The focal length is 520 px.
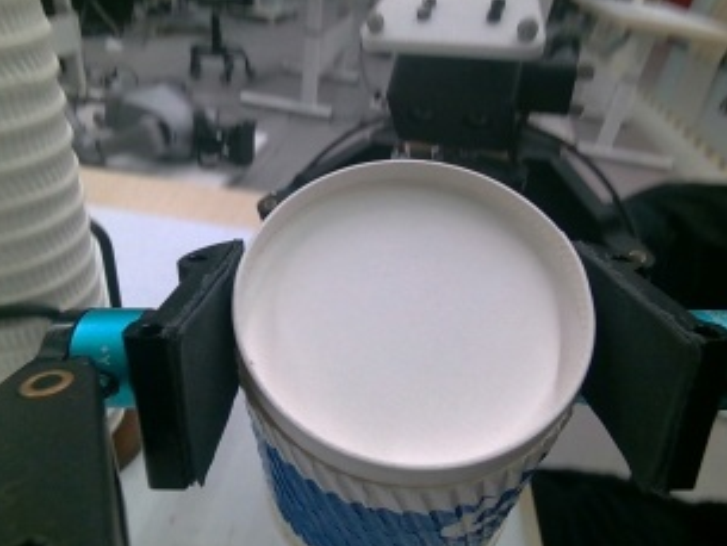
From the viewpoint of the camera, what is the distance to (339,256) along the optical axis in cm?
9.7

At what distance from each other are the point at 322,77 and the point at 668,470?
11.273 feet

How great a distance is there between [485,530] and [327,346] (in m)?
0.042

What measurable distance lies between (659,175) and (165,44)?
10.315 feet

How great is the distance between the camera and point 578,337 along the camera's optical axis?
0.086 metres

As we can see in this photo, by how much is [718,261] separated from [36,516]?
0.367 metres

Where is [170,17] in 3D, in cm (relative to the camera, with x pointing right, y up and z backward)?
(-142.7, 188.6, -378.2)

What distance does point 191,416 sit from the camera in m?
0.077

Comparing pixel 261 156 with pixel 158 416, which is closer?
pixel 158 416

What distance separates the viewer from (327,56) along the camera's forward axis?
2.901 m

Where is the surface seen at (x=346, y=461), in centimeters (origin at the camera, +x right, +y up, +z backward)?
(-0.2, -2.8, -7.6)

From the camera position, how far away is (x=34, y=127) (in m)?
0.200

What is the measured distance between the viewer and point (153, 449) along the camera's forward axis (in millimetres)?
77

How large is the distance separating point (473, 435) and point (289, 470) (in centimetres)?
3.2

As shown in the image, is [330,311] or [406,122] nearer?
[330,311]

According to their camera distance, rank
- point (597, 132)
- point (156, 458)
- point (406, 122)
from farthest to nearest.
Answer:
point (597, 132) → point (406, 122) → point (156, 458)

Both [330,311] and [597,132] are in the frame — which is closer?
[330,311]

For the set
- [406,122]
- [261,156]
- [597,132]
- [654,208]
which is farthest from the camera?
[597,132]

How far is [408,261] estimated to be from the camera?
96 millimetres

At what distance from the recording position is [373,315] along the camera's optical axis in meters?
0.091

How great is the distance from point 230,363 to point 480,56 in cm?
11.4

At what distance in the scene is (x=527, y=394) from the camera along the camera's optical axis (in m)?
0.084

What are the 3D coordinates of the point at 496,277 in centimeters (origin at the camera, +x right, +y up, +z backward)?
(2.4, -0.1, -9.5)
